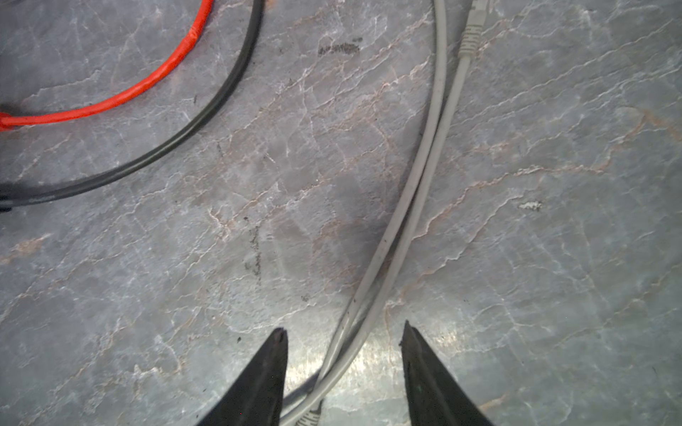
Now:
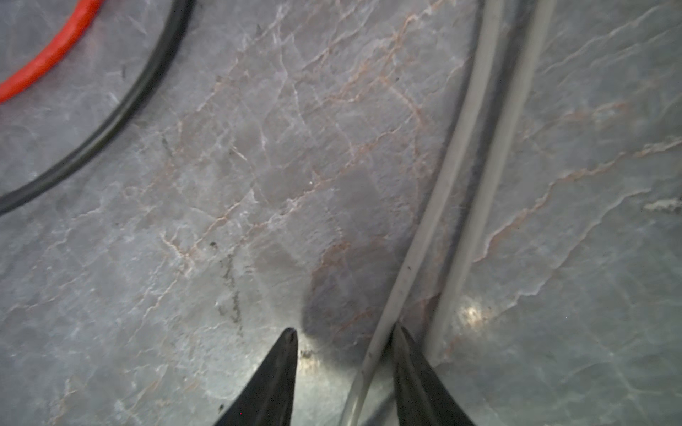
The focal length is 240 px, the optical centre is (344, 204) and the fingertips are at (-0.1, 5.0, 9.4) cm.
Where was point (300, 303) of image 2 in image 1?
[303, 262]
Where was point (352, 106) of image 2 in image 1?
[347, 133]
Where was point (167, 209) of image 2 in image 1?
[214, 192]
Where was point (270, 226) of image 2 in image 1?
[287, 207]
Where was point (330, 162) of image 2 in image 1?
[330, 167]
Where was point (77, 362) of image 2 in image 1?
[129, 304]
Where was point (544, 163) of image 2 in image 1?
[462, 176]
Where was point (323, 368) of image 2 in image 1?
[316, 308]
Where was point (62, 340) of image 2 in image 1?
[119, 287]
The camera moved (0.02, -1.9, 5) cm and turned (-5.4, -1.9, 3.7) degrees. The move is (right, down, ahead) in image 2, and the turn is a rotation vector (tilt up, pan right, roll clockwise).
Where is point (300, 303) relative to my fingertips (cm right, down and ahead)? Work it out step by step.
Match in image 1: (303, 262)
Lens distortion: small
Without the rotation = (303, 262) rotated by (5.4, 1.9, -3.7) degrees = (315, 241)
Disparity in y = 241 − 303 = -62 px
Pixels from centre = 241 − 204 = 37 px
Depth = (focal length × move down − pixels from centre × move ahead) / disparity = (240 × (-1.9) − 37 × 5) / (-62) = (-456 − 185) / (-62) = -641 / (-62) = 10.3 cm
Right of the camera ≈ -1.9 cm
Down from the camera ≈ 4.0 cm
From the fingertips = (right, down, depth) − fingertips = (-1.9, 4.0, 10.3) − (-0.1, 5.0, 9.4) = (-1.8, -1.0, 0.9) cm
Is that point where the fingertips would close? maybe
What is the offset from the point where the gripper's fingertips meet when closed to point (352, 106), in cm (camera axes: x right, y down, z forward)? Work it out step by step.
Match in image 1: (347, 133)
Lens distortion: small
Without the rotation = (347, 133) rotated by (5.4, 1.9, -3.7) degrees = (350, 107)
Disparity in x = 350 − 352 = -2 px, too small to triangulate
Depth by eye ≈ 9.5 cm
Right of the camera ≈ 0.3 cm
Down from the camera ≈ -3.6 cm
From the fingertips = (right, down, depth) − fingertips = (0.3, -3.6, 9.5) − (-0.1, 5.0, 9.4) = (0.4, -8.6, 0.1) cm
Is that point where the fingertips would close? no
